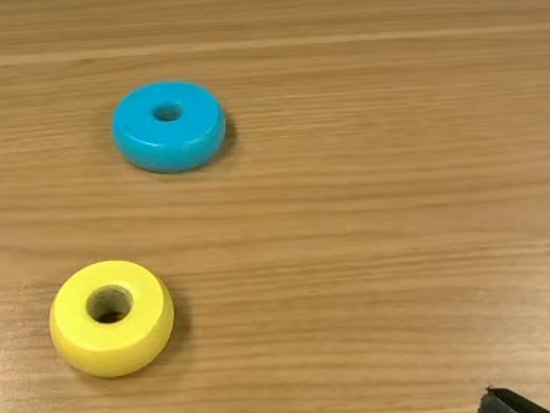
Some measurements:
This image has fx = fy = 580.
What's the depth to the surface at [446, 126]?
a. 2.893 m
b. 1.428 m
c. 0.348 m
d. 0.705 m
c. 0.348 m
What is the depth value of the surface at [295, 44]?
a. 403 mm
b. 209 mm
a. 403 mm
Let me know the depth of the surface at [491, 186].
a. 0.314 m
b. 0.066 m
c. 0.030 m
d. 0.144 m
a. 0.314 m
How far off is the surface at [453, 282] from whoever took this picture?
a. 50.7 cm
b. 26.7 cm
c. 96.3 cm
b. 26.7 cm
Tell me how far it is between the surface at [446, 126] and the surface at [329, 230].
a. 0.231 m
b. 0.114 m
b. 0.114 m
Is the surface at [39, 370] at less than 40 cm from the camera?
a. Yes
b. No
a. Yes
